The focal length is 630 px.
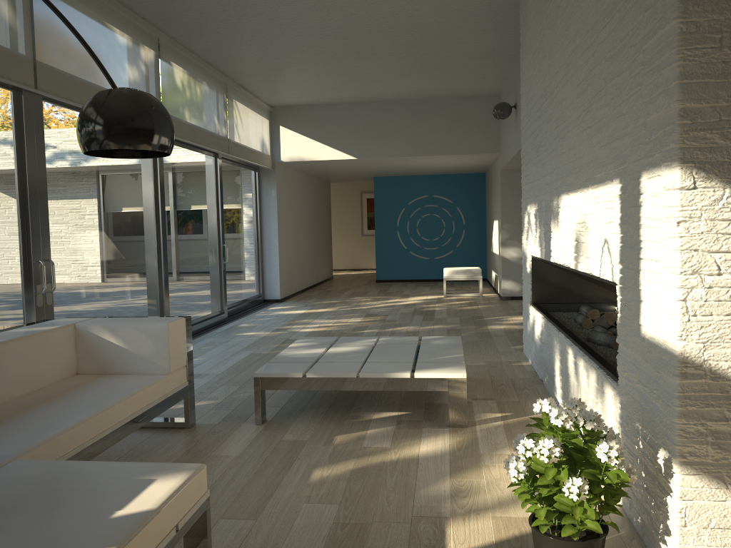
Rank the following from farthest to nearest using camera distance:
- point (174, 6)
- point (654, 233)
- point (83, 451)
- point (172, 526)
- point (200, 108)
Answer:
point (200, 108) > point (174, 6) > point (83, 451) > point (654, 233) > point (172, 526)

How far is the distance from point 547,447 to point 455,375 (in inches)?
66.1

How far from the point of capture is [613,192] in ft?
8.30

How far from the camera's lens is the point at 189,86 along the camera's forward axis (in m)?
6.69

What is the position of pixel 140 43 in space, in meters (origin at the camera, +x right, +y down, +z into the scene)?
(-2.00, -1.98, 5.63)

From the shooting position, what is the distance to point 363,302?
9.74 metres

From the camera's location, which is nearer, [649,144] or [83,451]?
[649,144]

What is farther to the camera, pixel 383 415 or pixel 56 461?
pixel 383 415

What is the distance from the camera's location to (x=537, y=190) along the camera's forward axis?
15.1ft

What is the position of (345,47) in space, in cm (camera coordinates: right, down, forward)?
(-22, -232, 671)

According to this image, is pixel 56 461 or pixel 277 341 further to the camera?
pixel 277 341

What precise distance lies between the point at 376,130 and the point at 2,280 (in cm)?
655

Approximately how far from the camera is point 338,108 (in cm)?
967

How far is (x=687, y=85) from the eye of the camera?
1826 mm

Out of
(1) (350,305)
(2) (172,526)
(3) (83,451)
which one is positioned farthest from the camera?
(1) (350,305)

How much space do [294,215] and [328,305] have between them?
87.4 inches

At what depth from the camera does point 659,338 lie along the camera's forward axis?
6.57ft

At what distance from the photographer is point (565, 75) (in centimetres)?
346

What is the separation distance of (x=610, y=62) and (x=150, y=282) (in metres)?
4.59

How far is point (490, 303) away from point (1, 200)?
6697 millimetres

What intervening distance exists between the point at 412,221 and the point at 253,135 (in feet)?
16.2

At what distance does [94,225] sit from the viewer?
4.95 meters

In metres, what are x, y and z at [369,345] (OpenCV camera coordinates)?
(0.03, 0.56, 4.43)
